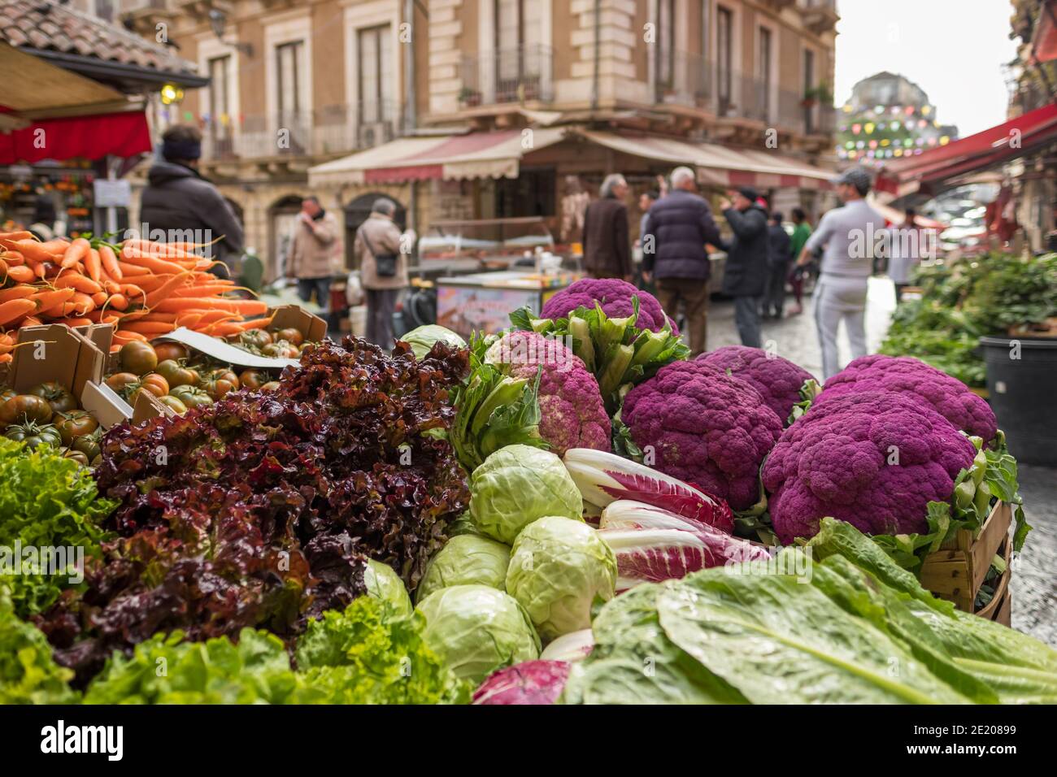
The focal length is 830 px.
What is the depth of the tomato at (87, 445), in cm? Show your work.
Edges: (75, 452), (101, 426)
True size ≈ 10.7 cm
Size in the image = √((101 − 75)² + (452 − 426)²) = 37 px
Depth = focal length × true size / size in the image = 830 × 10.7 / 37 = 240.0 cm
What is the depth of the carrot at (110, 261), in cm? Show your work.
Edges: (104, 245), (117, 281)
True size ≈ 15.4 cm
Size in the image = √((117 − 104)² + (281 − 245)²) = 38 px
Depth = focal length × true size / size in the image = 830 × 15.4 / 38 = 336.4 cm
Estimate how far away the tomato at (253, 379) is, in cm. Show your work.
Edges: (238, 377), (272, 379)
True size ≈ 12.8 cm
Size in the image = √((272 − 238)² + (379 − 377)²) = 34 px
Depth = focal length × true size / size in the image = 830 × 12.8 / 34 = 312.5 cm
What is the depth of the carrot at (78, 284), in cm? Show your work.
Edges: (55, 278), (103, 290)
True size ≈ 18.7 cm
Size in the image = √((103 − 55)² + (290 − 278)²) = 49 px
Depth = focal length × true size / size in the image = 830 × 18.7 / 49 = 316.8 cm
